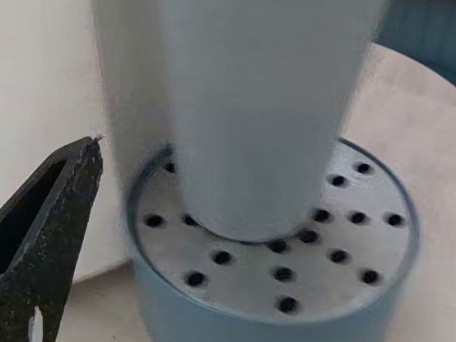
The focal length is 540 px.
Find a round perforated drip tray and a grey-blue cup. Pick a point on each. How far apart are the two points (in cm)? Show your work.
Round perforated drip tray: pixel (264, 311), depth: about 18.4 cm
Grey-blue cup: pixel (253, 118), depth: about 16.6 cm
Difference across the image: about 6.4 cm
Depth difference = 18.4 - 16.6 = 1.8 cm
Distance = sqrt(difference across the image^2 + depth difference^2) = sqrt(6.4^2 + 1.8^2) = 6.6 cm
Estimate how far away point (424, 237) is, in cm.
28.8
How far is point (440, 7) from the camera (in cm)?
103.8
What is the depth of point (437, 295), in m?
0.26
